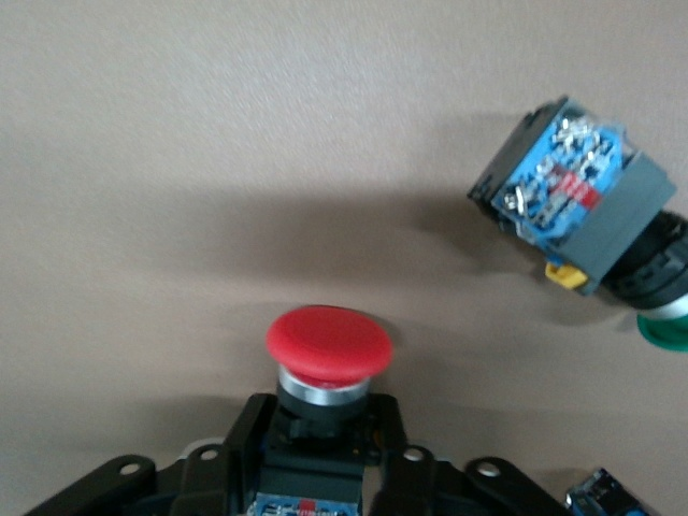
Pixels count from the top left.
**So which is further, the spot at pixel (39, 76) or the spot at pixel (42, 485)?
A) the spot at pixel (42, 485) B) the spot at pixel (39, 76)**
A

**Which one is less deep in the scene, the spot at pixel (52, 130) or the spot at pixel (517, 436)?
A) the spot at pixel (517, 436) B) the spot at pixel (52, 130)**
B

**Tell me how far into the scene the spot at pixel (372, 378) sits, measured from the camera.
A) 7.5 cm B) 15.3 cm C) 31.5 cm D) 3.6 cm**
B

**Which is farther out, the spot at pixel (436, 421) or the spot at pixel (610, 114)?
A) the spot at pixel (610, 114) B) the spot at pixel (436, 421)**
B

